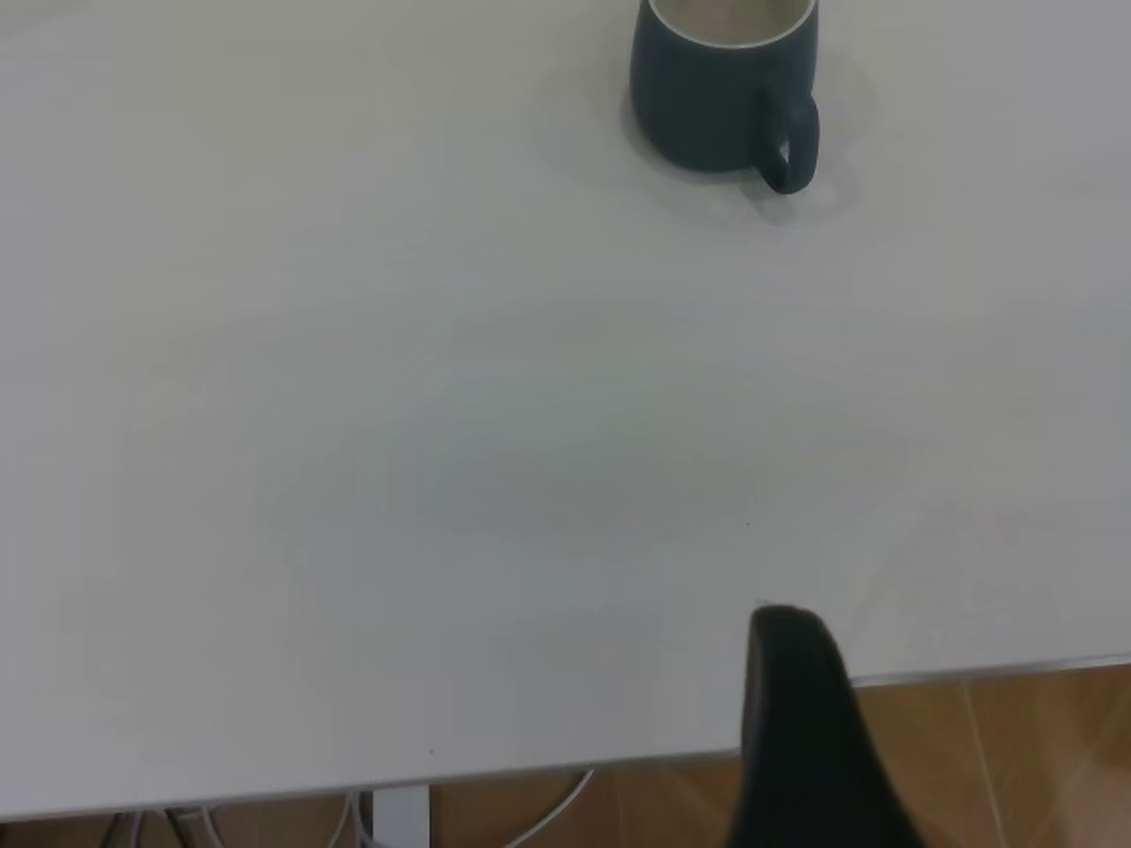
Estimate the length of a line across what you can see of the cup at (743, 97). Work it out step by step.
Actual span ≈ 9.5 cm
Edges: (631, 97), (812, 97)
Apparent span = 812 − 631 = 181 px
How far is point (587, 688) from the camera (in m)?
0.458
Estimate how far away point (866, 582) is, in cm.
47.1
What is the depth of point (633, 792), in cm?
117.0
